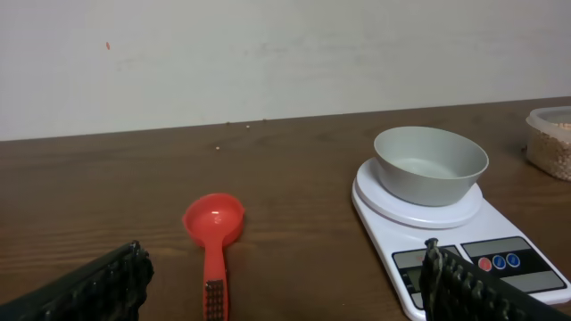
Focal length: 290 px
Tapping the scale @ <470, 227> on its left edge sends it which way, away from the centre or toward the centre of the image?
Answer: away from the centre
Could the gripper sweep through the whole left half of the photo and hit the part of the scale @ <470, 227>?
Answer: no
